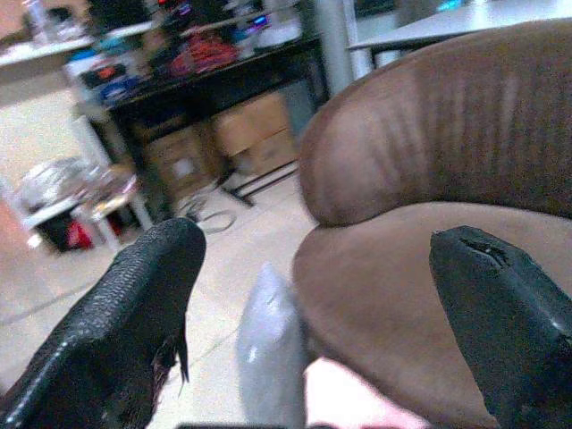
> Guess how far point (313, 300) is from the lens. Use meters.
0.730m
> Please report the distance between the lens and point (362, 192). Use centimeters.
90.5cm
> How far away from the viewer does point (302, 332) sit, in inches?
29.0in
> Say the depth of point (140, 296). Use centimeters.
6.6cm
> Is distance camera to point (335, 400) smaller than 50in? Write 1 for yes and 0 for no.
1
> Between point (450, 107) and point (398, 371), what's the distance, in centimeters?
60.5cm
